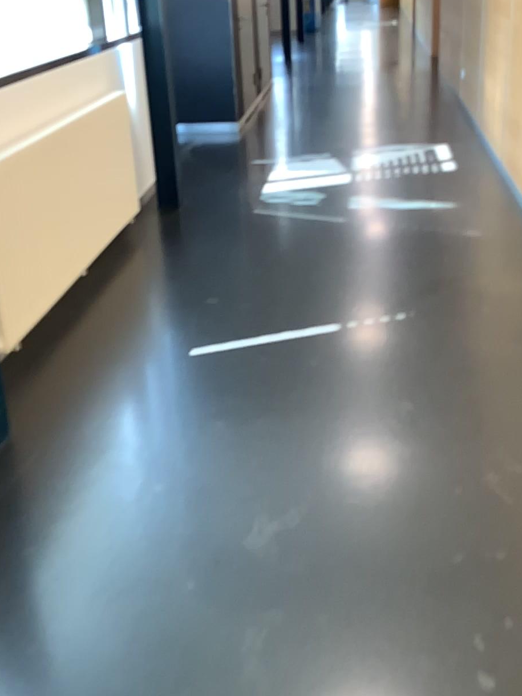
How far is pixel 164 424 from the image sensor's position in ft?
10.8

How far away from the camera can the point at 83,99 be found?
16.0 feet

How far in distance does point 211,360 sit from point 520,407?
127cm

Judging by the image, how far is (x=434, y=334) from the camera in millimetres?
3903

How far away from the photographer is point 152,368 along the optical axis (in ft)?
12.3

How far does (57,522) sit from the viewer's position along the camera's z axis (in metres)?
2.74

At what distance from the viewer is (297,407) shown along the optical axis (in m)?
3.36

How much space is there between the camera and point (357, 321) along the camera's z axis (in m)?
4.08

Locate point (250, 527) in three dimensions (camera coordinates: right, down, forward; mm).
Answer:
(-30, 525, 2675)

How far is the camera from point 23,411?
11.2 ft

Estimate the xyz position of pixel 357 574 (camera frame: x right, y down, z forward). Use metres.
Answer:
(0.26, 0.61, 2.45)

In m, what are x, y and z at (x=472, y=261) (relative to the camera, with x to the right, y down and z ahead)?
(1.12, -0.46, 4.72)

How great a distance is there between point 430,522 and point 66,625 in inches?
41.5

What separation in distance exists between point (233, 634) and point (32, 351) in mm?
2046

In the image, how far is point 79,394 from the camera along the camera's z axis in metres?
3.55
